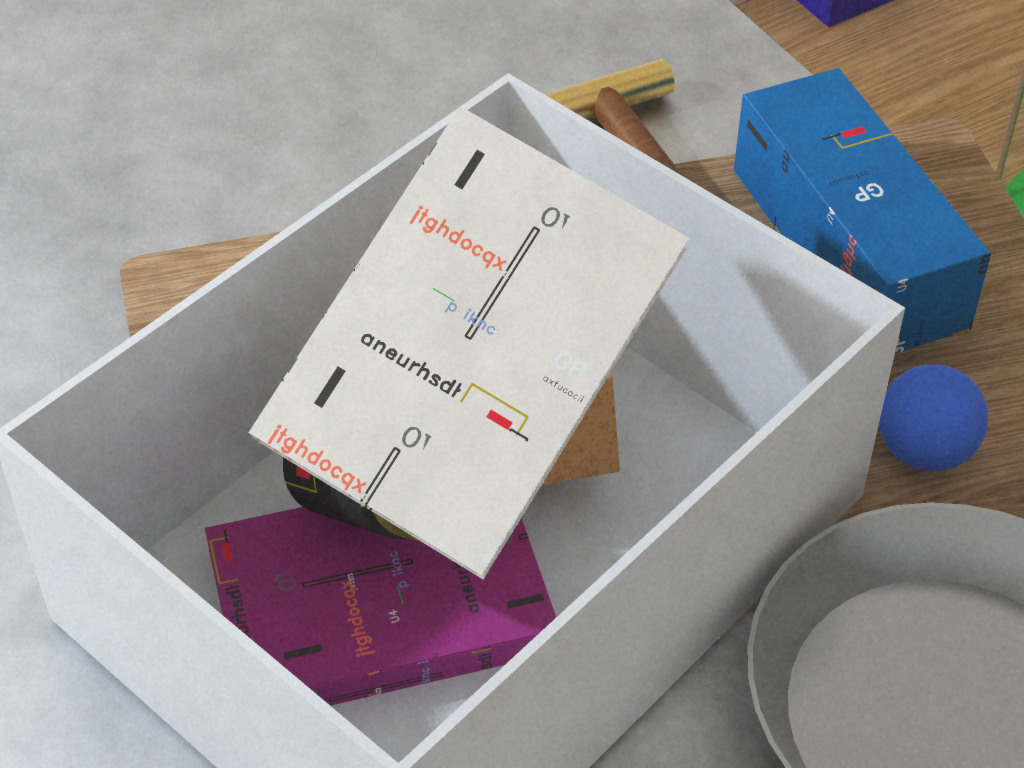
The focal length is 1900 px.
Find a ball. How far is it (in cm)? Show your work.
Pixel: (933, 417)
Edge pixels: (921, 469), (947, 366)
Size in pixels = sqrt((947 - 921)^2 + (469 - 366)^2) = 106 px
True size: about 6.6 cm
Distance from the camera = focal length * true size / size in pixels = 1900 * 6.6 / 106 = 118.3 cm
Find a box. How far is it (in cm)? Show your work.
Pixel: (860, 201)
Edge pixels: (759, 90), (958, 332)
Size in pixels = sqrt((958 - 759)^2 + (332 - 90)^2) = 313 px
True size: about 21.9 cm
Distance from the camera = focal length * true size / size in pixels = 1900 * 21.9 / 313 = 132.9 cm
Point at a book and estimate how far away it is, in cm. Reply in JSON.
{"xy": [372, 603], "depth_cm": 109.8}
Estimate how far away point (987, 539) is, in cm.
112.7
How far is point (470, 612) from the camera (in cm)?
109.4
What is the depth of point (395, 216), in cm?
104.0
